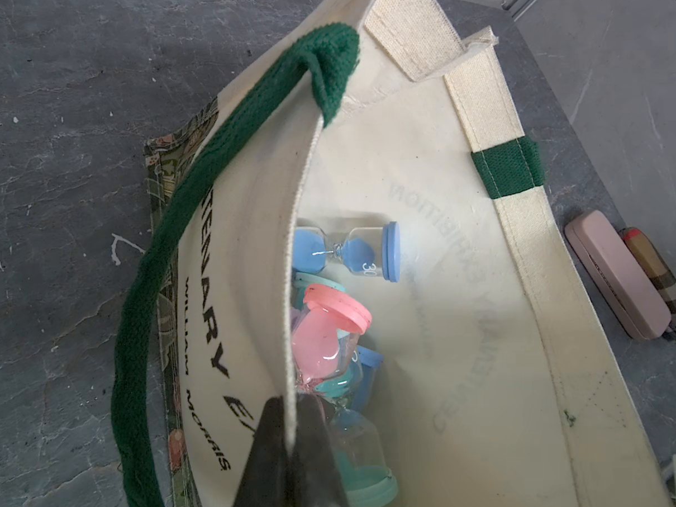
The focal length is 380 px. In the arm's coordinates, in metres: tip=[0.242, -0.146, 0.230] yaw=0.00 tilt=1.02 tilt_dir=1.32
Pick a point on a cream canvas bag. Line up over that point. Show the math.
Cream canvas bag: at (503, 412)
Spot straight below the gripper: (179, 433)
Gap right in the picture ≈ 0.177 m
Gap up in the picture ≈ 0.009 m
Picture right, in the arm's axes = (cos(yaw), sin(yaw)) = (cos(0.00), sin(0.00)) = (1.000, 0.000)
Picture up, in the arm's axes = (-sin(yaw), cos(yaw)) = (0.000, 1.000)
Move = gap right × picture right + gap up × picture up = 0.177 × (1.000, 0.000) + 0.009 × (0.000, 1.000) = (0.177, 0.009) m
Goal = tip + move = (0.242, -0.146) + (0.177, 0.009) = (0.419, -0.137) m
Distance to move = √(0.177² + 0.009²) = 0.177 m
Already lined up (within 0.02 m)? 0.177 ≥ 0.02, so no
